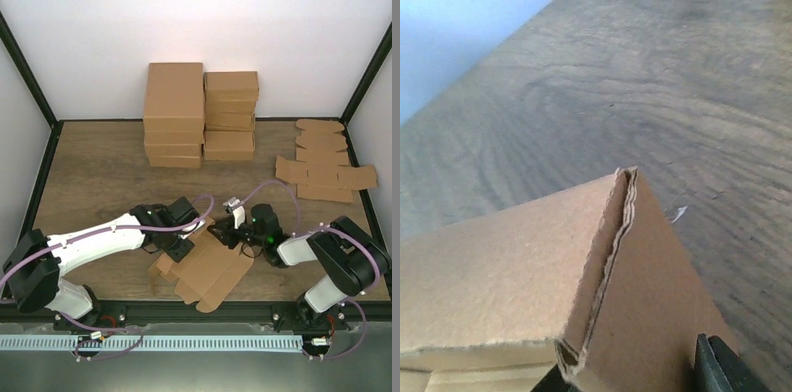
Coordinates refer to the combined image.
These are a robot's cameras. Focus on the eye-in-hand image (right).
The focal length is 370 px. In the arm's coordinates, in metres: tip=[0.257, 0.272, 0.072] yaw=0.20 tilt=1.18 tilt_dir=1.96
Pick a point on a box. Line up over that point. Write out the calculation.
Box: pixel (645, 310)
Where the gripper would land: (649, 358)
Offset right in the picture ~ 0.008 m
Offset up in the picture ~ 0.003 m
Picture right, in the arm's axes = (cos(yaw), sin(yaw)) = (cos(0.20), sin(0.20)) = (0.980, 0.199)
Picture up, in the arm's axes = (-sin(yaw), cos(yaw)) = (-0.199, 0.980)
Move = offset right * picture right + offset up * picture up = 0.008 * (0.980, 0.199) + 0.003 * (-0.199, 0.980) = (0.007, 0.005) m
Target = tip + move = (0.257, 0.272) + (0.007, 0.005) = (0.264, 0.277) m
Length of the move = sqrt(0.007**2 + 0.005**2) = 0.009 m
Already lined up (within 0.02 m)? 0.009 < 0.02, so yes
